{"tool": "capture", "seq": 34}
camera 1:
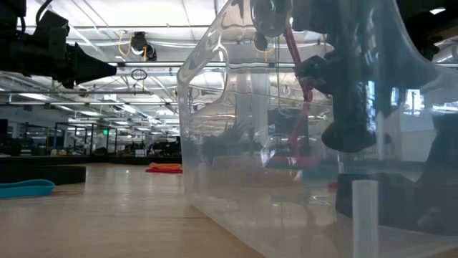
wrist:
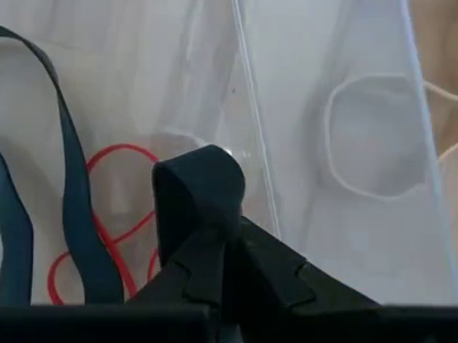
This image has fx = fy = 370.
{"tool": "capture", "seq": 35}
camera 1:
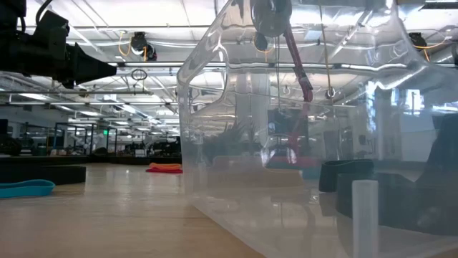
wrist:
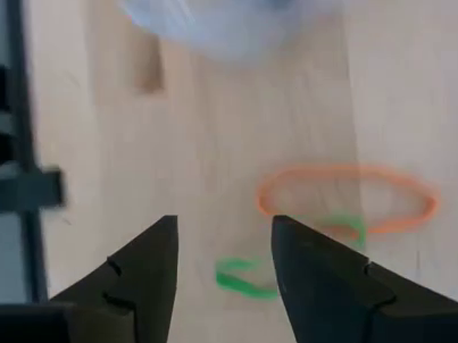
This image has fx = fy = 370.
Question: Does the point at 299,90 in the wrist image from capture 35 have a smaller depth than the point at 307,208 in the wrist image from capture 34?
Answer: No.

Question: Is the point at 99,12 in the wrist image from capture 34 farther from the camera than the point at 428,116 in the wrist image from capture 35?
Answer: No.

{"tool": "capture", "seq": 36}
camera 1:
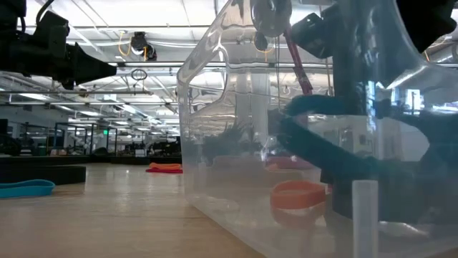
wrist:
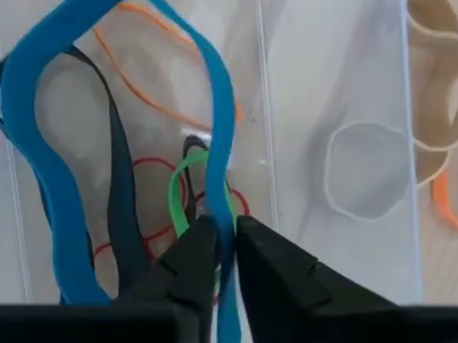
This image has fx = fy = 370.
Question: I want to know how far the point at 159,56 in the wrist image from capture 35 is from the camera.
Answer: 20 centimetres.

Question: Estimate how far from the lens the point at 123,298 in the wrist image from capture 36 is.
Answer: 6 centimetres.

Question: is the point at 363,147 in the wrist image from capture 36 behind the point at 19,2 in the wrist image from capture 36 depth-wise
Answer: Yes.

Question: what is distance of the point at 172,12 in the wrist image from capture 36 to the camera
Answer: 16 centimetres.

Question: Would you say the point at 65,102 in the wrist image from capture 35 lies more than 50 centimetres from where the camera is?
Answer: No.

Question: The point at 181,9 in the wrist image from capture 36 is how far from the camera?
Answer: 16 centimetres.

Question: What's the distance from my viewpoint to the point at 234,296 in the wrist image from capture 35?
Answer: 18 centimetres.

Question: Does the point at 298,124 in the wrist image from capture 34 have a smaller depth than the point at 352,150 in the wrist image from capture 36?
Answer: Yes.

